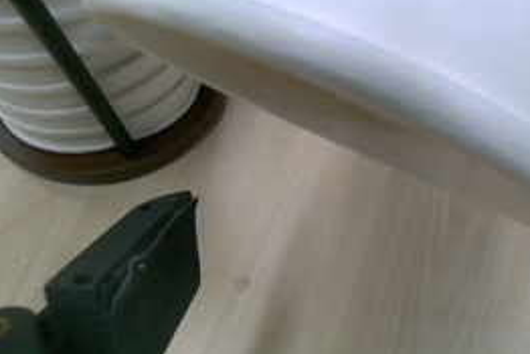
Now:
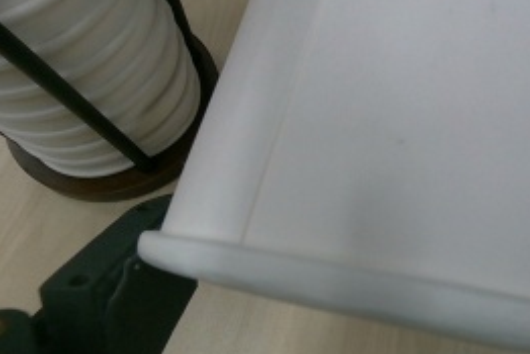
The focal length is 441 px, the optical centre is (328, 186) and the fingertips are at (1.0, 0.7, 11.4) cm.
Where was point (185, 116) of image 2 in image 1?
[176, 105]
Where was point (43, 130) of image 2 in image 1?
[12, 81]
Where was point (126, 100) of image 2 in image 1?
[118, 65]
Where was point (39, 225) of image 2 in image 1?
out of view
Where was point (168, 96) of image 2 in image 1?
[162, 77]
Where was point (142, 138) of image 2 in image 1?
[129, 116]
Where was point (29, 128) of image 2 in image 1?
out of view
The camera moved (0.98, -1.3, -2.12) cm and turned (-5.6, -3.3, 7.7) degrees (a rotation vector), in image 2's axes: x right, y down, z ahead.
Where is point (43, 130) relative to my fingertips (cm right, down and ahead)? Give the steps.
Match in image 1: (12, 81)
Lens distortion: small
With the camera's turn undone = (12, 81) rotated by (5.6, 3.3, -7.7) degrees = (29, 81)
Shift in y = 81 - 130 = -49 px
Pixels from centre = 81 - 186 = -105 px
Depth = (focal length * move down - pixels from centre * move ahead) / shift = (441 * (-1.3) - (-105) * (-2.12)) / (-49) = (-573.3 - 222.6) / (-49) = -795.9 / (-49) = 16.2 cm
Right of the camera = (x - centre x) * depth / focal length = (43 - 328) * 16.2 / 441 = -10.5 cm
Down from the camera = (y - centre y) * depth / focal length = (130 - 186) * 16.2 / 441 = -2.1 cm
Offset = (right, down, depth) - fingertips = (-10.5, -2.1, 16.2) - (1.0, 0.7, 11.4) = (-11.5, -2.8, 4.8) cm
If I closed now, would that point be between the fingertips? no
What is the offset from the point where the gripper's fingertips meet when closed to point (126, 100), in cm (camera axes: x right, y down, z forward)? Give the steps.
Match in image 1: (118, 65)
Lens distortion: small
With the camera's turn undone = (118, 65) rotated by (5.6, 3.3, -7.7) degrees = (126, 49)
Shift in y = 49 - 100 = -51 px
Pixels from centre = 49 - 186 = -137 px
Depth = (focal length * move down - pixels from centre * move ahead) / shift = (441 * (-1.3) - (-137) * (-2.12)) / (-51) = (-573.3 - 290.44) / (-51) = -863.74 / (-51) = 16.9 cm
Right of the camera = (x - centre x) * depth / focal length = (126 - 328) * 16.9 / 441 = -7.7 cm
Down from the camera = (y - centre y) * depth / focal length = (100 - 186) * 16.9 / 441 = -3.3 cm
Offset = (right, down, depth) - fingertips = (-7.7, -3.3, 16.9) - (1.0, 0.7, 11.4) = (-8.7, -4.0, 5.5) cm
If I closed now, would that point be between the fingertips? no
